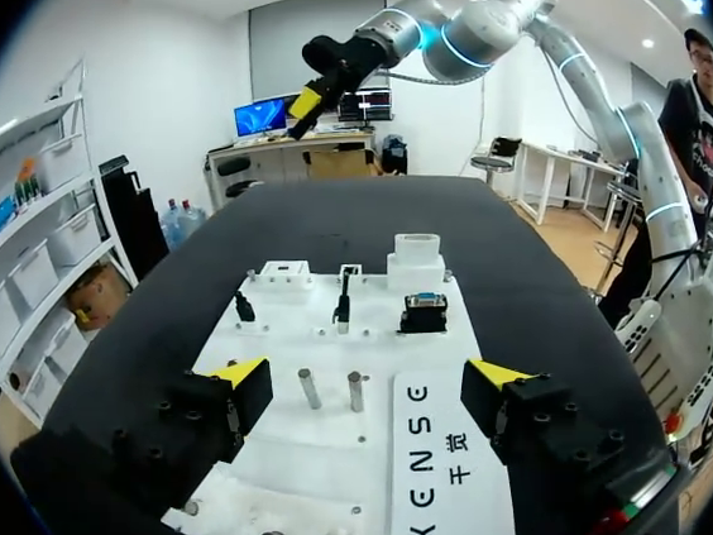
> Distance of the spot at (540, 96) from the lens? I need it in m.
1.83 m
> distance the spot at (550, 257) and the spot at (173, 158)
I need it in m.
2.64 m
> Find the real distance, not the image one, between the spot at (247, 106) and the spot at (237, 96). I need it in m.
0.29 m
> Is the spot at (173, 158) in excess of 1 m from the lens? Answer yes or no.
yes
> Depth of the spot at (550, 257) from the viewer? I need it in m.
0.33 m
> Calculate the distance from the spot at (245, 77) to the spot at (540, 96). I need it in m.
3.45 m
> Compare the depth of the spot at (243, 208) and the spot at (237, 96); which is closer to the camera?
the spot at (243, 208)
